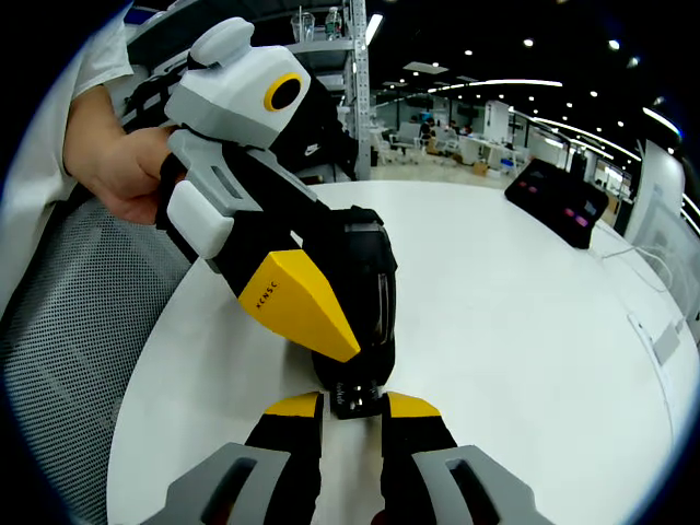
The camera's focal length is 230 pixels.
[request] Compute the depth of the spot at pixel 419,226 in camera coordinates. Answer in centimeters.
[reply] 31.2 cm.
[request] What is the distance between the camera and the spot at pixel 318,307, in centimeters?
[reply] 8.0 cm.
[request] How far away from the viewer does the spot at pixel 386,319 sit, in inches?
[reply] 4.5 in.
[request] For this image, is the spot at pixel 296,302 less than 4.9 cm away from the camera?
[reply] No.
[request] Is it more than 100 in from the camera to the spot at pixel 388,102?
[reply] Yes.
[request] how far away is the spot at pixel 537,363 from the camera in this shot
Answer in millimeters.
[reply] 134 mm.
